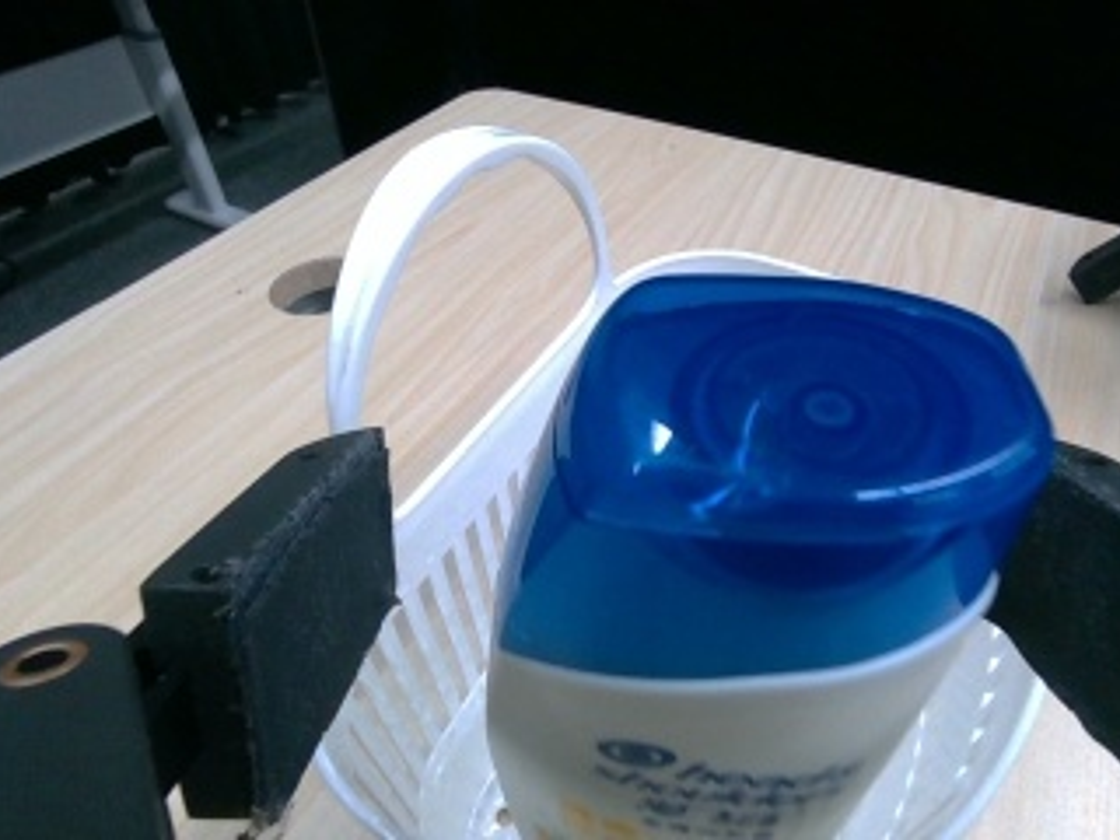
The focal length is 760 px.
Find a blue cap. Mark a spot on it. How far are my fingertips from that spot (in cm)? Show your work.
Where the fingertips would meet: pixel (684, 470), depth ≈ 11.4 cm
Blue cap: pixel (792, 463), depth ≈ 6.5 cm
Ahead = object depth − fingertip depth = 6.5 − 11.4 = -4.9 cm
Right of the fingertips ≈ 0.5 cm
Down from the fingertips ≈ -0.4 cm
Total distance = √(ahead² + right² + down²) = √((-4.9)² + 0.5² + (-0.4)²) = 4.9 cm
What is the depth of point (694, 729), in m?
0.079
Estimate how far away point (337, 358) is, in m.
0.116
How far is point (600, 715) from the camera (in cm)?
7.1
